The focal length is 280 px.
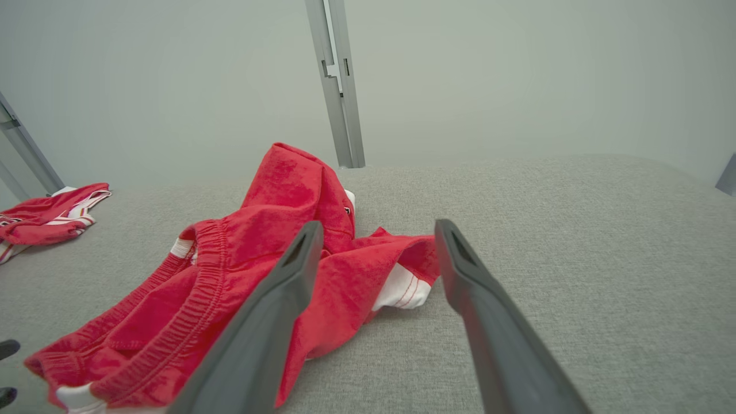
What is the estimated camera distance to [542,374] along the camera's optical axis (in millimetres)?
55

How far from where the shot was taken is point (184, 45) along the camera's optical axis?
65.5 centimetres

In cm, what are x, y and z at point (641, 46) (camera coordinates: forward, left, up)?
(54.6, -55.6, 32.4)

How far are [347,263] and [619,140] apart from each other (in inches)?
30.87

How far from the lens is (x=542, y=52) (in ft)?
1.893

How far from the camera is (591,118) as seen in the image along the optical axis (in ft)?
2.072

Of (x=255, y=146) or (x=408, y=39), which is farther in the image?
(x=255, y=146)

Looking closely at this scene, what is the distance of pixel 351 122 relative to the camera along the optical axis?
70.7cm

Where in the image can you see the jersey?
(46, 215)

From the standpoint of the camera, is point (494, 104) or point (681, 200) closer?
point (681, 200)

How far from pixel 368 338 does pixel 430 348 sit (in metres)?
0.042

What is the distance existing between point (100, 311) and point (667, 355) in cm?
43.2

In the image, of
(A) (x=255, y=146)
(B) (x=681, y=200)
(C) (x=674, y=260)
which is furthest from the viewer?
(A) (x=255, y=146)

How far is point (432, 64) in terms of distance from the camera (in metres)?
0.613

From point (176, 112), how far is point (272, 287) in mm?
873

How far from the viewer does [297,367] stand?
165 millimetres

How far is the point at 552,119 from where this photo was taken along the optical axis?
25.37 inches

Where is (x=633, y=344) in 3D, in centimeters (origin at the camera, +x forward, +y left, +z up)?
(17.2, -16.8, -8.7)

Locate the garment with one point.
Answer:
(259, 270)
